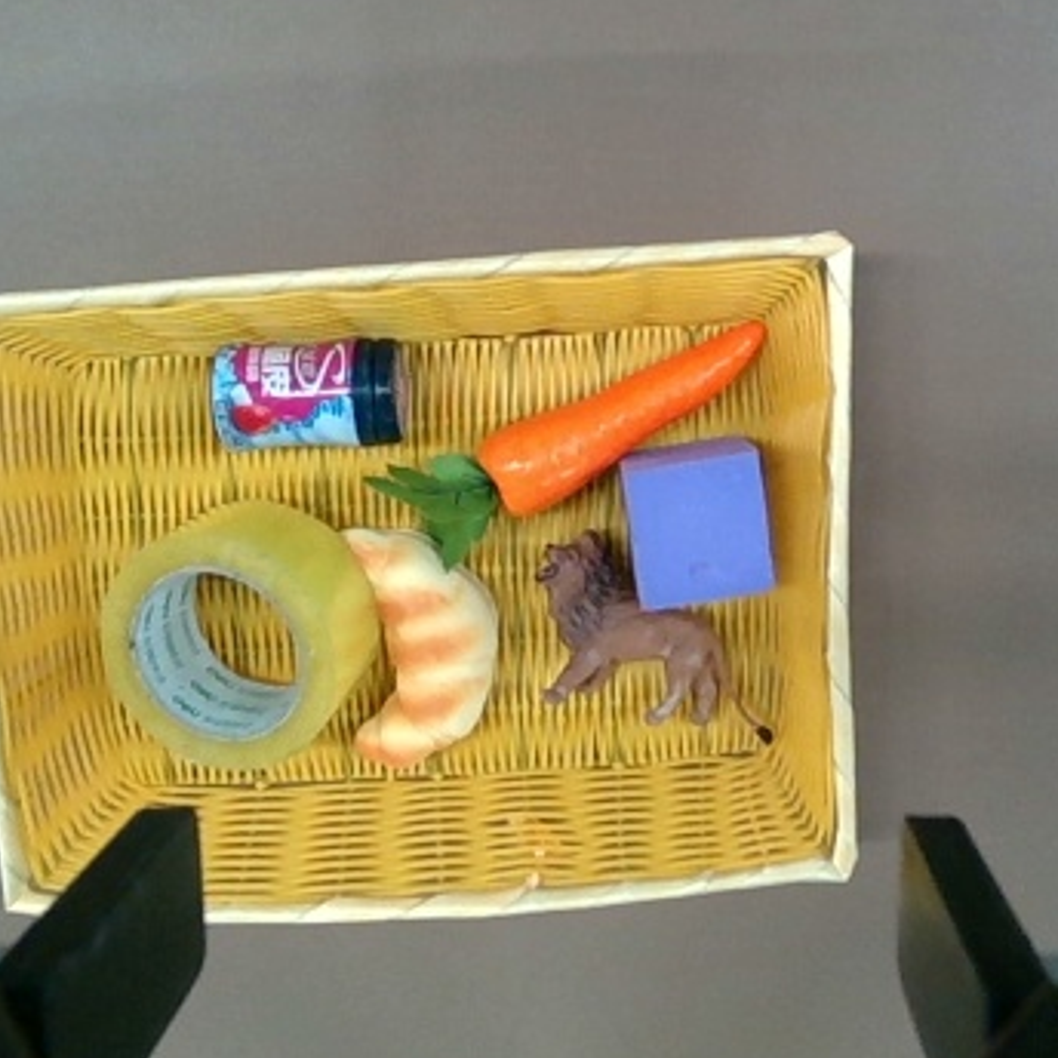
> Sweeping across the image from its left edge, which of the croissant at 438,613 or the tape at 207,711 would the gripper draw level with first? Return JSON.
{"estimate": "the tape"}
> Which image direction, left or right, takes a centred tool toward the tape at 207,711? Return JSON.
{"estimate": "left"}
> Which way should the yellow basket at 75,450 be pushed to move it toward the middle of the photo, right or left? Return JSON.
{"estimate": "right"}
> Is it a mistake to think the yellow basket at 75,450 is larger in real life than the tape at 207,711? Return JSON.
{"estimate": "no"}
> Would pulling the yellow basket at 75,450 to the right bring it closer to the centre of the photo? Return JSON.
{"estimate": "yes"}
